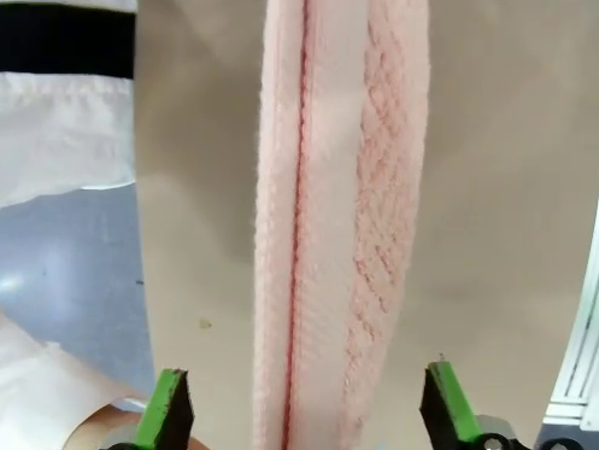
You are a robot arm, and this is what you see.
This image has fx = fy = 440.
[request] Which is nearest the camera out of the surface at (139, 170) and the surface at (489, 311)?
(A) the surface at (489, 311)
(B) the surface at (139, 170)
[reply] (A)
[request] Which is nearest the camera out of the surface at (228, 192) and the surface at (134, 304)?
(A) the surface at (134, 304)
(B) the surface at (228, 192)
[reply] (B)
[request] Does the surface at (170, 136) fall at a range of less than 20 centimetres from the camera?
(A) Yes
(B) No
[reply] (B)
